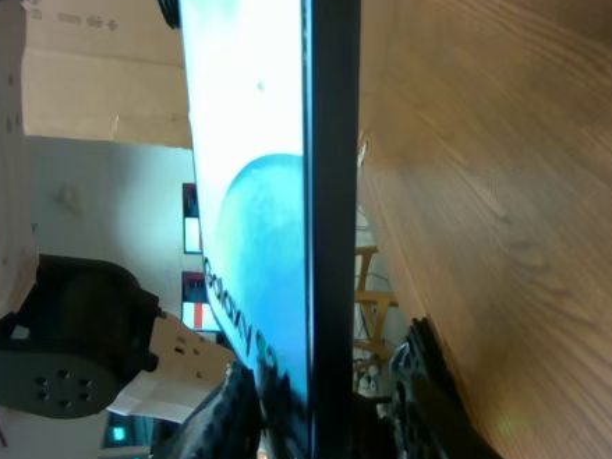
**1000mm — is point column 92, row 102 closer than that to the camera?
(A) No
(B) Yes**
(B)

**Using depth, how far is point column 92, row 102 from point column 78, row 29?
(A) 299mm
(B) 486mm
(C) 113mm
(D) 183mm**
(C)

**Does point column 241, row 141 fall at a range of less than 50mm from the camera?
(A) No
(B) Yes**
(A)

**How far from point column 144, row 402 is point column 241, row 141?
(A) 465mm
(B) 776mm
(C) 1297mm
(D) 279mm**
(D)

